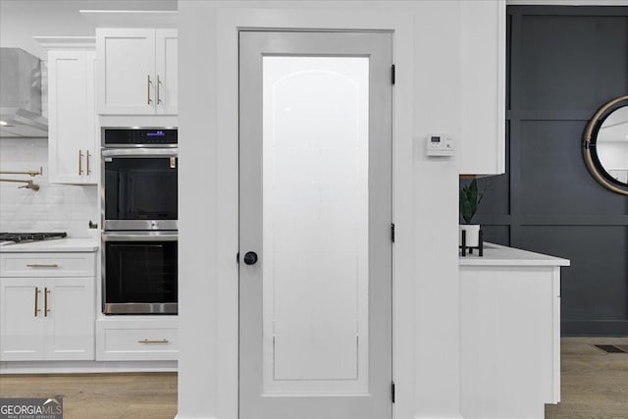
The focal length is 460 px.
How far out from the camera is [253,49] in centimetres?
233

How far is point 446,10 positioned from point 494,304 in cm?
155

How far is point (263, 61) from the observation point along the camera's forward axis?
7.68 feet

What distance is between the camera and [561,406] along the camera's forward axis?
2.76 metres

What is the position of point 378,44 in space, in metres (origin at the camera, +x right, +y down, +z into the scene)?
(0.33, -0.85, 2.35)

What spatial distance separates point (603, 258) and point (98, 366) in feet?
14.2

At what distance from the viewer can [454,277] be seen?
2387mm

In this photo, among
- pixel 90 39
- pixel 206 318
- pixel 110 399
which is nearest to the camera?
pixel 206 318

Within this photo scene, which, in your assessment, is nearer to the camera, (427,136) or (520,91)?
(427,136)

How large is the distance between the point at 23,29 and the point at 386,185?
3716 mm

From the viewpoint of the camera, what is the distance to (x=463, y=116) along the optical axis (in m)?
2.47

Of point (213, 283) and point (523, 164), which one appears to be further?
point (523, 164)

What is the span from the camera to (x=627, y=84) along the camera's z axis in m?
4.10

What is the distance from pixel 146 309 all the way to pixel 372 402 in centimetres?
180

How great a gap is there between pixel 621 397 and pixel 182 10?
3436 millimetres

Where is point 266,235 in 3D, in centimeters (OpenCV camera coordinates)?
(-25, 14, 238)

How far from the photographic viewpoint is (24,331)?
10.8ft

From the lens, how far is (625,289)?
413cm

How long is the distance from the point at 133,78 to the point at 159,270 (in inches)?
55.1

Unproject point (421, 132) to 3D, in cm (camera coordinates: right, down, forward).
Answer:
(56, -40, 239)

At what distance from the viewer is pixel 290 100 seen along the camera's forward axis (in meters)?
2.36

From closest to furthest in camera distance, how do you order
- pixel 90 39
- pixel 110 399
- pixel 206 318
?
1. pixel 206 318
2. pixel 110 399
3. pixel 90 39

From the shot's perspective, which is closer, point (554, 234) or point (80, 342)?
point (80, 342)
